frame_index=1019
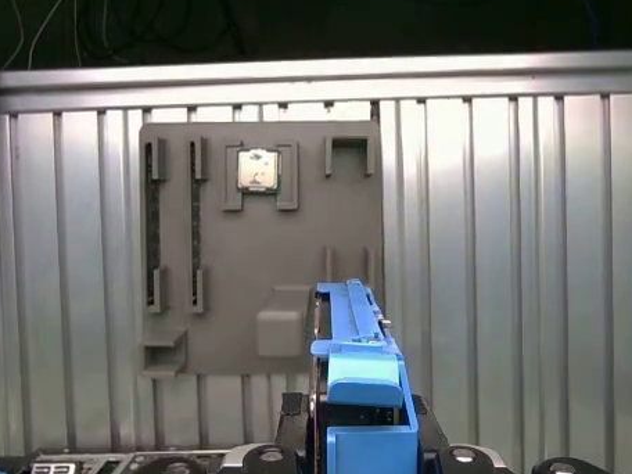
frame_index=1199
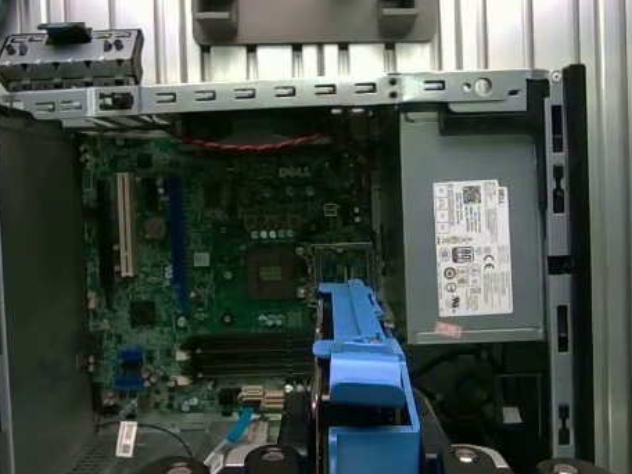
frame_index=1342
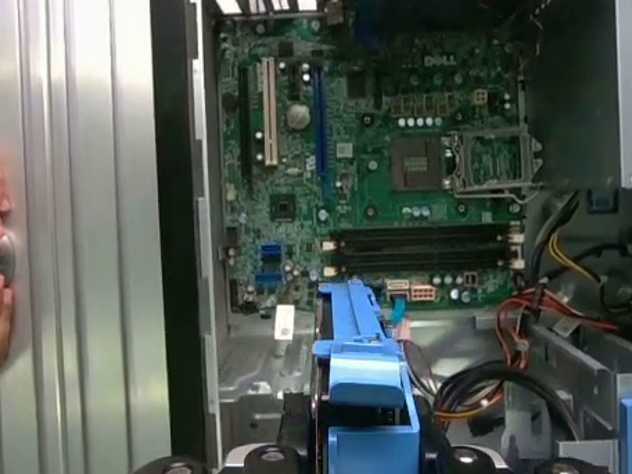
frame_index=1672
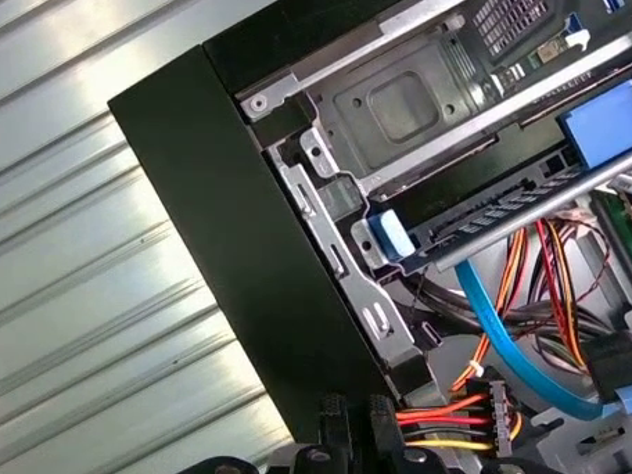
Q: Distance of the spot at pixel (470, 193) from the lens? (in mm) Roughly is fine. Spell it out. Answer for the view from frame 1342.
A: Four hundred forty-three millimetres
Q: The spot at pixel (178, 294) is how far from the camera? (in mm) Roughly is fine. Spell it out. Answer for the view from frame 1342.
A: Three hundred one millimetres
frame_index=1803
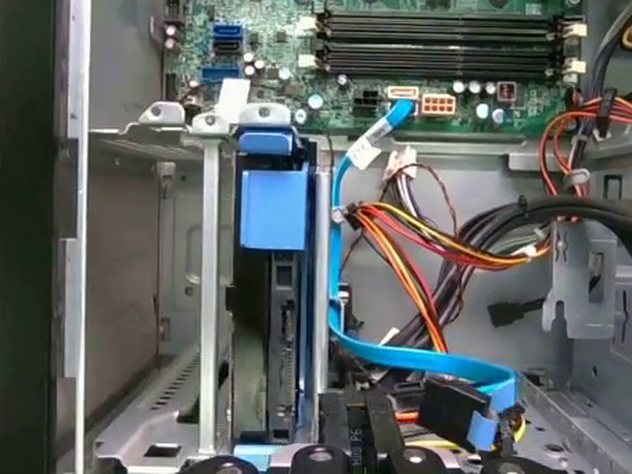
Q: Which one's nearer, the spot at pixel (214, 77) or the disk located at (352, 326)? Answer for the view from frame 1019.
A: The disk located at (352, 326)
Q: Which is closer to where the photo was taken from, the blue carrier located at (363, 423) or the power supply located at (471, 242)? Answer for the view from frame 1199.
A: The blue carrier
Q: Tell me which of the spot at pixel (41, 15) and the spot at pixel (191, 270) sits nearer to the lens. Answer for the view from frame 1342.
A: The spot at pixel (191, 270)
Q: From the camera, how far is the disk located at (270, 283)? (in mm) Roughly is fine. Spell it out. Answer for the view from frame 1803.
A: One hundred eighty-nine millimetres
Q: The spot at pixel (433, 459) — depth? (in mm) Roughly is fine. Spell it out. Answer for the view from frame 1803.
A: One hundred eleven millimetres
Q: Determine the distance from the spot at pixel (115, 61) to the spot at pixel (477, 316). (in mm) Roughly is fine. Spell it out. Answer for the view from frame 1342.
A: Three hundred seventy-seven millimetres
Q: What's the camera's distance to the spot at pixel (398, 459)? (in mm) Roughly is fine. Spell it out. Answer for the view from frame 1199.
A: One hundred twenty-four millimetres
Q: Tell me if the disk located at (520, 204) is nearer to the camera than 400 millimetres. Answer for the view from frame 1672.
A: Yes
